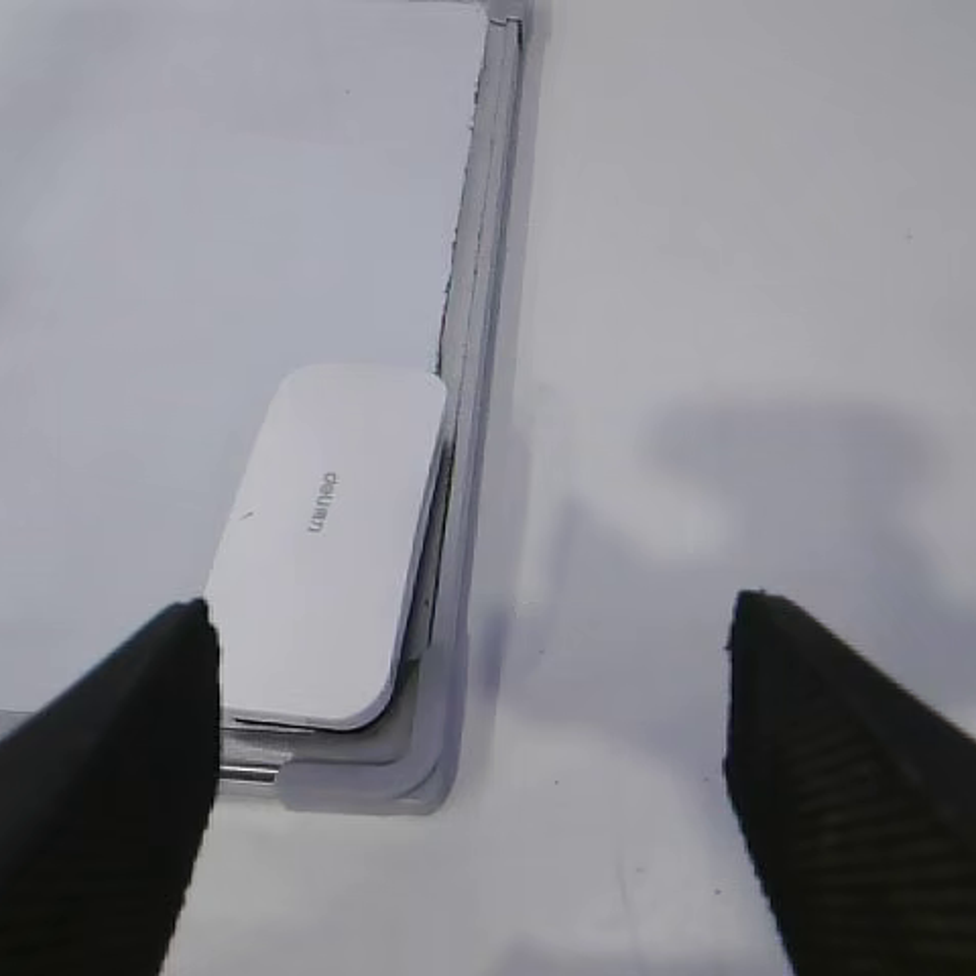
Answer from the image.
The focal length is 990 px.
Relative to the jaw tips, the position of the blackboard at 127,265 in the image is higher.
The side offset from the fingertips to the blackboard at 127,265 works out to 14.2 centimetres left.
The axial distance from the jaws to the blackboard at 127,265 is 33.4 centimetres.
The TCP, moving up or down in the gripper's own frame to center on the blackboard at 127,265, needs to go 3.4 centimetres down.
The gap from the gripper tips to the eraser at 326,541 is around 19.3 centimetres.
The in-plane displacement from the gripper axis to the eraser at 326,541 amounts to 4.1 centimetres left and 8.0 centimetres down.
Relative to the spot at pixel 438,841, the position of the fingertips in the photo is higher.
